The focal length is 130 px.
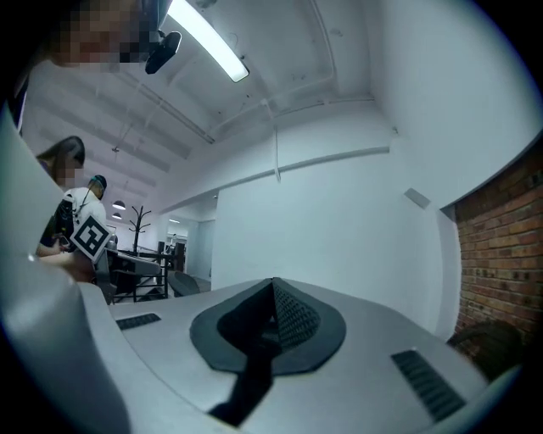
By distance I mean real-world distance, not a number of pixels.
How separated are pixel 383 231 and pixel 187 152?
14.227ft

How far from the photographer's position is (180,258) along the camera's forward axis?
228.8cm

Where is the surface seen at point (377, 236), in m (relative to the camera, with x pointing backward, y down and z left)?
(-0.889, 0.169, -0.885)

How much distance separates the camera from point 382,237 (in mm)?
868

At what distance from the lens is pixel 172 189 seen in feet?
9.583

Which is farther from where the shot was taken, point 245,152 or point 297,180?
point 245,152

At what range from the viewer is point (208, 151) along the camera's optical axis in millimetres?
2452

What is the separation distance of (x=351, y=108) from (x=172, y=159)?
453.3cm

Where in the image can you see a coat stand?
(137, 224)

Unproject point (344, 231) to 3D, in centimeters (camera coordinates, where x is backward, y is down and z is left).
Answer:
(-103.2, 13.9, -62.7)

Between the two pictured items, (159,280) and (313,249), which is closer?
(313,249)

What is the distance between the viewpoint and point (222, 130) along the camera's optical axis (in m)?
2.229

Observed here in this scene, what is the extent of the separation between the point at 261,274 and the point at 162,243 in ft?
11.432

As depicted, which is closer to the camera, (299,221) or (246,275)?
(299,221)

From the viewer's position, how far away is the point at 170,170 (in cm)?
345.2

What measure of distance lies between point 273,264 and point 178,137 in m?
3.588

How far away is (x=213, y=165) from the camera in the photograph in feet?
7.147

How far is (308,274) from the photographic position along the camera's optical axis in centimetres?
108.2
